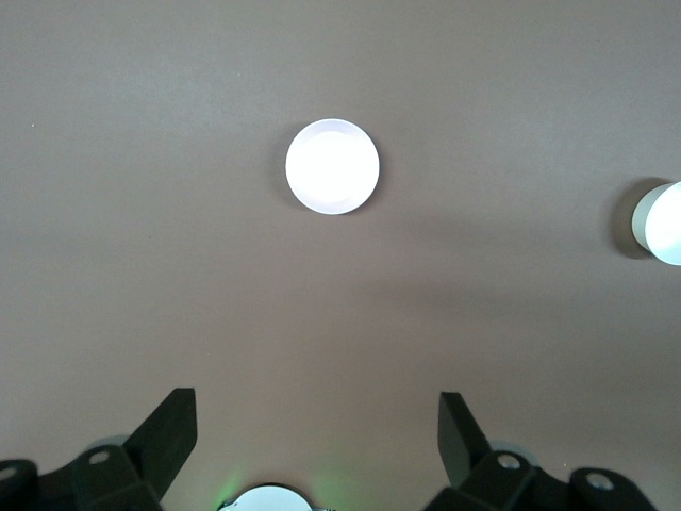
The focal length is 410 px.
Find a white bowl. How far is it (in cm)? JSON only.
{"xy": [662, 221], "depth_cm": 54.7}
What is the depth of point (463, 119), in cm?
55.8
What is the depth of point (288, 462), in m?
0.68
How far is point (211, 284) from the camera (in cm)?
60.6
